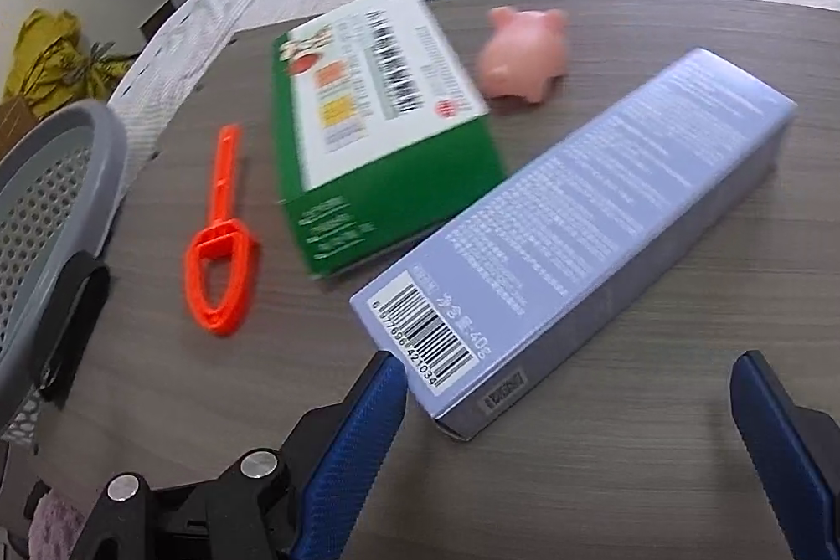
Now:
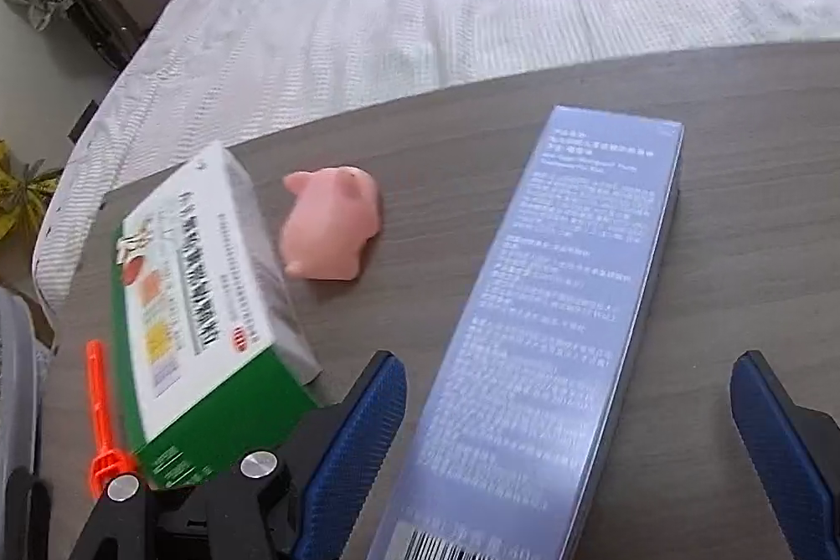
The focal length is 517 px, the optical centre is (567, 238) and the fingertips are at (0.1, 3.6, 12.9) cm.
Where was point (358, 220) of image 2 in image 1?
[558, 54]
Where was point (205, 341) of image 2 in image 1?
[403, 109]
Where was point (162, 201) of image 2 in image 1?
[341, 17]
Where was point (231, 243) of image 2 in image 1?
[434, 45]
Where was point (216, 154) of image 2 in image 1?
out of view
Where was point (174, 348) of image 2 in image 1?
[359, 115]
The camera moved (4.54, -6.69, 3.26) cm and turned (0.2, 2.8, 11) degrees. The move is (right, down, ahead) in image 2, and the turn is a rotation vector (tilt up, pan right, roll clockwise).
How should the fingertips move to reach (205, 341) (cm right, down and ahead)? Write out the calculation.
Match in image 1: (403, 109)
Lens distortion: too large to triangulate
Estimated depth ≈ 13.9 cm
Right of the camera ≈ -12.1 cm
Down from the camera ≈ 3.4 cm
From the fingertips = (right, down, depth) - fingertips = (-12.1, 3.4, 13.9) - (0.1, 3.6, 12.9) = (-12.2, -0.2, 1.0) cm
Would closing now pinch that exact spot? no
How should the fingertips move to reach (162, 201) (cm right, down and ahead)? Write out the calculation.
Match in image 1: (341, 17)
Lens distortion: too large to triangulate
Estimated depth ≈ 18.1 cm
Right of the camera ≈ -18.5 cm
Down from the camera ≈ -1.7 cm
From the fingertips = (right, down, depth) - fingertips = (-18.5, -1.7, 18.1) - (0.1, 3.6, 12.9) = (-18.6, -5.3, 5.2) cm
Would closing now pinch that exact spot? no
